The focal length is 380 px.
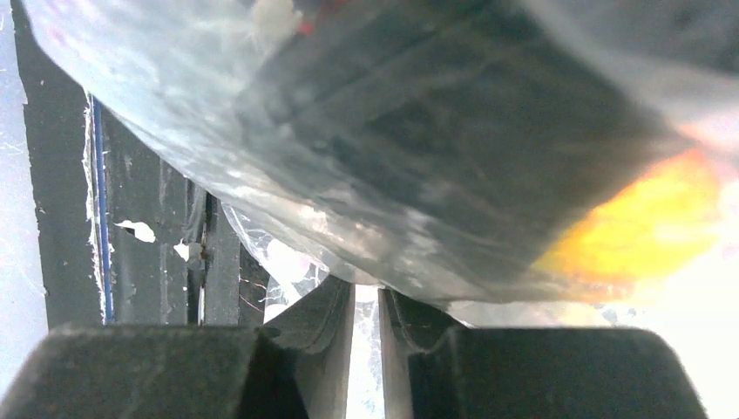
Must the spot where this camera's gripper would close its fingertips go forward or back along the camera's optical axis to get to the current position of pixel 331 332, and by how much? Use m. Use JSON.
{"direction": "back", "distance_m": 0.073}

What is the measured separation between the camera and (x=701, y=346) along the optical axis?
15.2cm

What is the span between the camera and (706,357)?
0.153 m

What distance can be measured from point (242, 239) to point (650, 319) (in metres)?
0.194

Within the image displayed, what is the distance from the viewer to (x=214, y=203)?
215mm

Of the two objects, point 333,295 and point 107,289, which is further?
point 107,289

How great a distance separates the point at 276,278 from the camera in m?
0.201

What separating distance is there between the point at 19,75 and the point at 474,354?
12.10 inches

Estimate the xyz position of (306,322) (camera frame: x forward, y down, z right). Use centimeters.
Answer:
(8.1, 2.4, -1.4)

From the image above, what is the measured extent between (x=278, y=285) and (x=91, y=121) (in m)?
0.146

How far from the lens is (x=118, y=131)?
217mm

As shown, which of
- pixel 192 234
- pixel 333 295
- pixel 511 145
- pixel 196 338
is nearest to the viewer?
pixel 196 338

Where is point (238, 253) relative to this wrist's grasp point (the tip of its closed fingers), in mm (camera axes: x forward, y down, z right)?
(65, 4, -73)

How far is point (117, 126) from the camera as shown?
216 millimetres

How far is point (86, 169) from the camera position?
0.225 m

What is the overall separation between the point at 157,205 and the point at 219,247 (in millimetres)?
46

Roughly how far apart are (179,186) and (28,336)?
19.5cm

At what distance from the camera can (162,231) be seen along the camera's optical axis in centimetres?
22.6

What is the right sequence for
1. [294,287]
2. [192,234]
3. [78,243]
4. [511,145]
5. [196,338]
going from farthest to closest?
1. [78,243]
2. [192,234]
3. [294,287]
4. [511,145]
5. [196,338]

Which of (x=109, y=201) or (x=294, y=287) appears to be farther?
(x=109, y=201)

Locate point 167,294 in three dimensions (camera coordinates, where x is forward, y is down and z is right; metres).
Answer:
(0.238, 0.051, -0.128)

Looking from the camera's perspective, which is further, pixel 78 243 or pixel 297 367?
pixel 78 243

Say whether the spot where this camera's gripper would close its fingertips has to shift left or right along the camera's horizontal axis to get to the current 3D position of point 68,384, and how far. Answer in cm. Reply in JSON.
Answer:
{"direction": "left", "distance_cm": 2.3}

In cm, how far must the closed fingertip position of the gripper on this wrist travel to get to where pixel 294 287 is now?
6.5

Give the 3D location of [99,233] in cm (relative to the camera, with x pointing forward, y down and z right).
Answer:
(23.7, 1.3, -17.1)

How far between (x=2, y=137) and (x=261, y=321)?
208 millimetres

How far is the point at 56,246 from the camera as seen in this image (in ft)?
0.822
